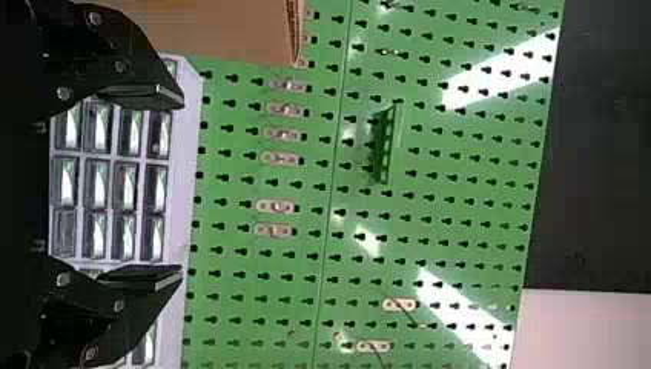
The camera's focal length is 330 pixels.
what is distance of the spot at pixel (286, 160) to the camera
Approximately 71.2 centimetres.

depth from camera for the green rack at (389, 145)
Approximately 67.7 centimetres.

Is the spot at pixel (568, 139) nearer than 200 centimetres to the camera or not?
Yes.

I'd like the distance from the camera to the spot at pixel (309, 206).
Approximately 72.6 centimetres.

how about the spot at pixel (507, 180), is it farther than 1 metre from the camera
No.

